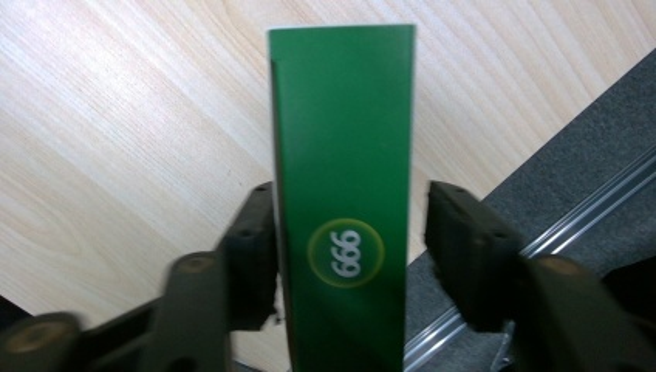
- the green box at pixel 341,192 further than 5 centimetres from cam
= yes
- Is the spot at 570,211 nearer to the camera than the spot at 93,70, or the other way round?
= spot at 93,70
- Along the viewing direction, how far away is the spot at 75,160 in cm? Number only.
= 20.4
